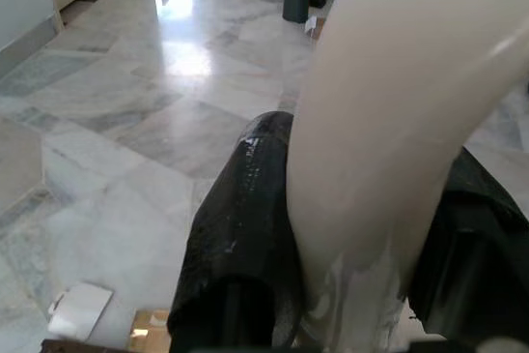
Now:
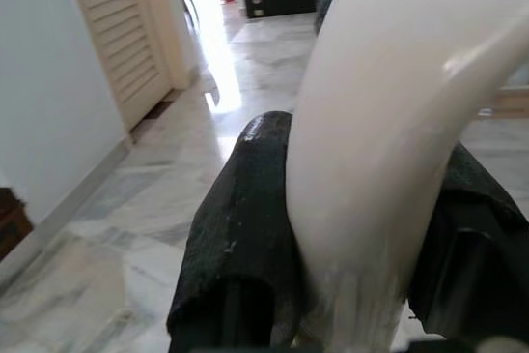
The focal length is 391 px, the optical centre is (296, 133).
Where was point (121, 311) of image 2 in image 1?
[35, 190]
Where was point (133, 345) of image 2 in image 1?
[47, 222]
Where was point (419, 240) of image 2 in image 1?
on the gripper
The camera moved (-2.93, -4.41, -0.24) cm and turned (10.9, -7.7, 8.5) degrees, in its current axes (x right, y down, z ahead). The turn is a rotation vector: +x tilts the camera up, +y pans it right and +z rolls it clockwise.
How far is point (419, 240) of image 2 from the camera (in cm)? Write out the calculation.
Match in image 1: it moves with the camera, so can't triangulate
Depth ≈ 6.2 cm
